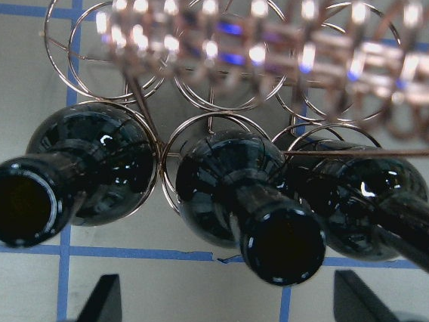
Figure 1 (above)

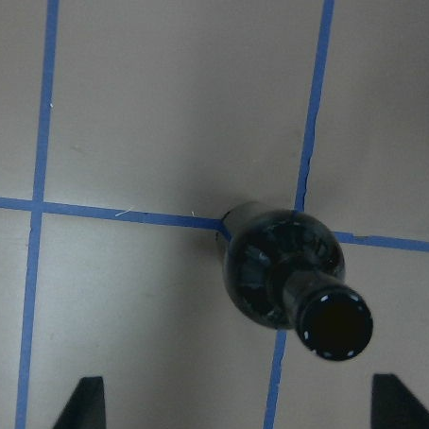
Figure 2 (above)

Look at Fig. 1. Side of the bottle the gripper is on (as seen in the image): right
